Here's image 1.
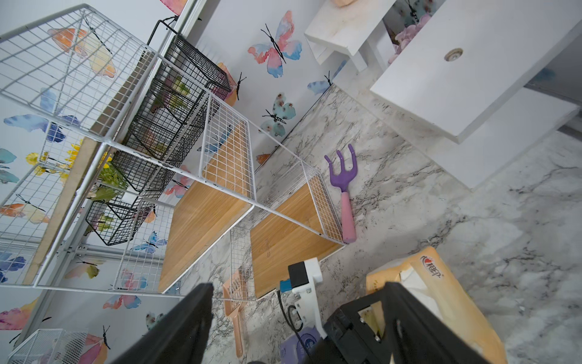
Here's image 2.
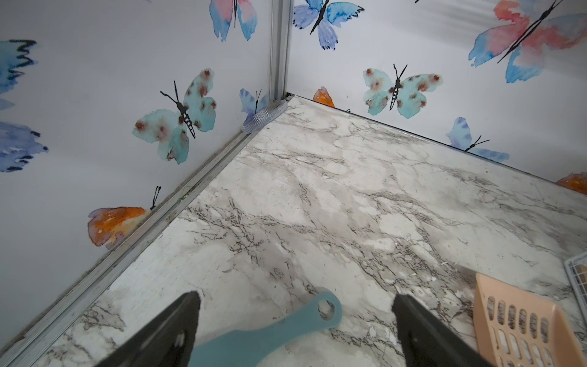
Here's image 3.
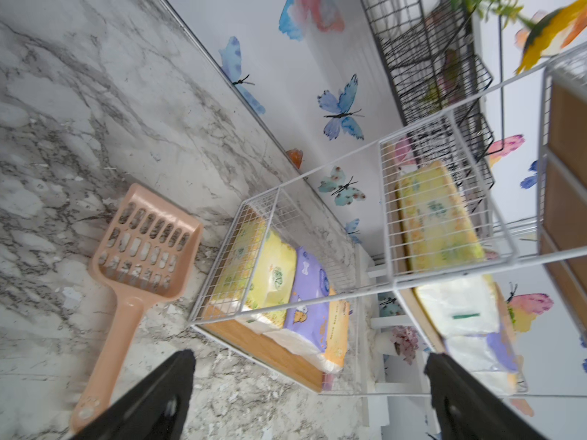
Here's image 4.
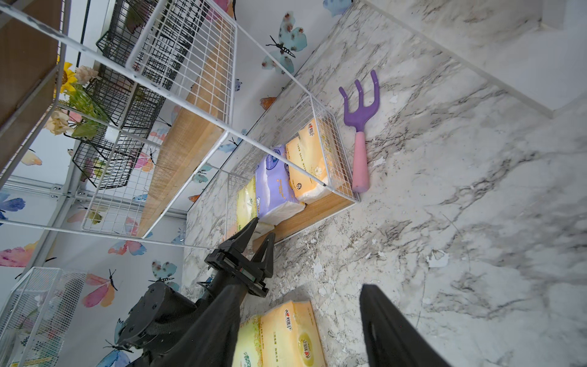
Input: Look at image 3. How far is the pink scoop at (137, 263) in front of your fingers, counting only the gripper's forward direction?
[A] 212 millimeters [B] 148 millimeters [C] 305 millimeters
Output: B
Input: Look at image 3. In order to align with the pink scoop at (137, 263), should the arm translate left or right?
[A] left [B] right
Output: A
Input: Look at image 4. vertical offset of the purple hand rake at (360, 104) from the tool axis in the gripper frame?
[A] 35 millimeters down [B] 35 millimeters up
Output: B
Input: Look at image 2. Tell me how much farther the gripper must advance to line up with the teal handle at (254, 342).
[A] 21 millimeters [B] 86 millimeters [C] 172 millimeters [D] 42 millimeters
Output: D
